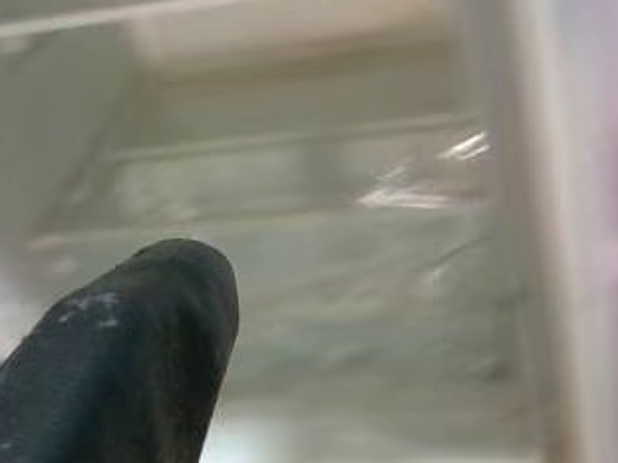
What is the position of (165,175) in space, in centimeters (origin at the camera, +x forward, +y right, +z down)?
(78.2, -12.9, -5.1)

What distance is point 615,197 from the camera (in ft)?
1.031

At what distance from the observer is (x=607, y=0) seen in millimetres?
283

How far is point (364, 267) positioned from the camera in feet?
2.136

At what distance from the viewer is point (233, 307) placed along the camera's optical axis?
0.340 ft

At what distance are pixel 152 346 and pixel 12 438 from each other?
17 millimetres

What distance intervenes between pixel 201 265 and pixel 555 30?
0.760 feet

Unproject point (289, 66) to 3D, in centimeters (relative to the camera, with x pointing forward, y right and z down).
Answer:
(81.2, -1.7, -16.1)

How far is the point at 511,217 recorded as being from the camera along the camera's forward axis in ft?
1.343

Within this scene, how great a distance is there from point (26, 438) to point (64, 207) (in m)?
0.678

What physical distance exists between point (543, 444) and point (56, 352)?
20.25 inches

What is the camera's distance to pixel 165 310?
0.082 metres

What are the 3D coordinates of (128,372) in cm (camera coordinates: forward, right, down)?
(7.2, -1.5, 1.2)

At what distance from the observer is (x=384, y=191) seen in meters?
0.598

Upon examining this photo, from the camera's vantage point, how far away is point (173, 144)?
0.780 metres

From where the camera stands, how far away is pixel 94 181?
2.497ft

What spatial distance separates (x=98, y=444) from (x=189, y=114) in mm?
754

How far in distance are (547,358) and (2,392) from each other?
16.67 inches
